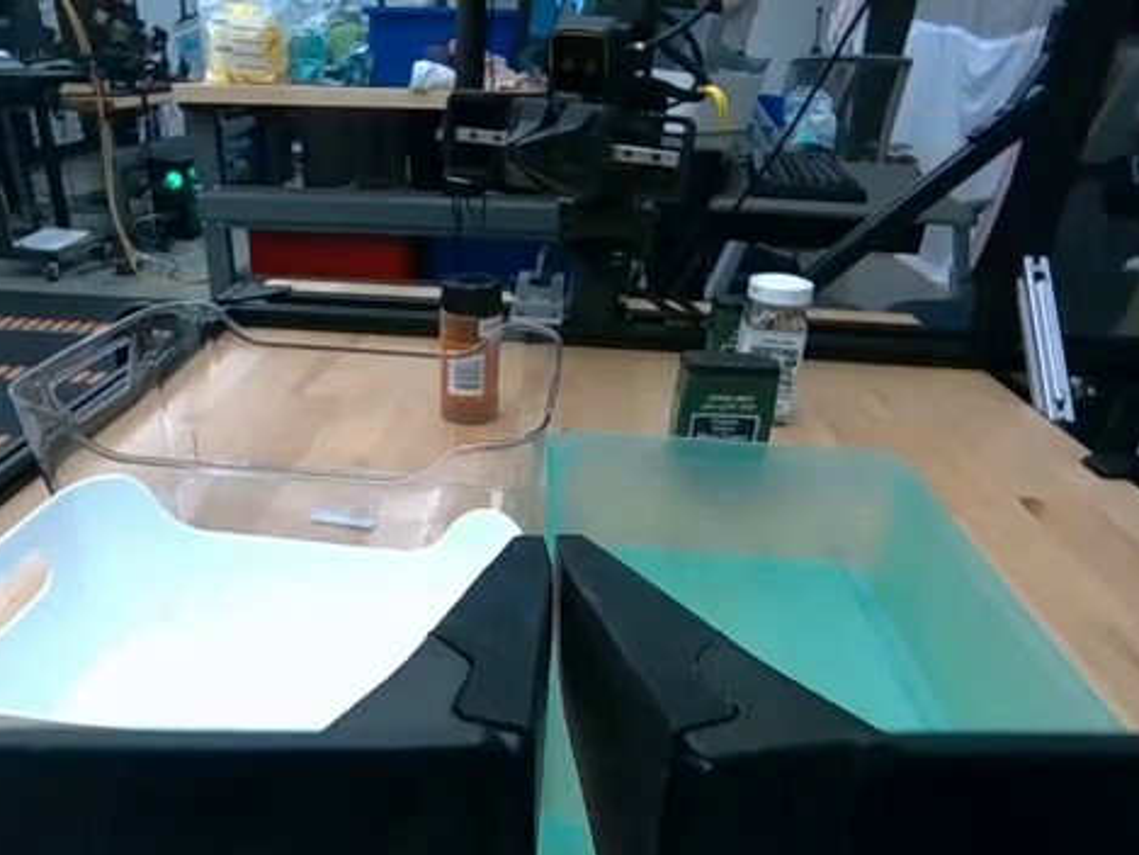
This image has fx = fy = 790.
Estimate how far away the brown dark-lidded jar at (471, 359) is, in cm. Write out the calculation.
Real span ≈ 10.9 cm
Edge pixels: (471, 275), (471, 423)
Span in pixels = 423 - 275 = 148 px
Distance = focal length × real span / span in pixels = 790 × 10.9 / 148 = 58.2 cm
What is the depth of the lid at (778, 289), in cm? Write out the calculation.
Real span ≈ 4.4 cm
Edge pixels: (748, 286), (811, 293)
Span in pixels = √((811 - 748)² + (293 - 286)²) = 63 px
Distance = focal length × real span / span in pixels = 790 × 4.4 / 63 = 55.2 cm
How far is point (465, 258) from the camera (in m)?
2.421
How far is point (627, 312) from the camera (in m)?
0.773
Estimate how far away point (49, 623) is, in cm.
32.3
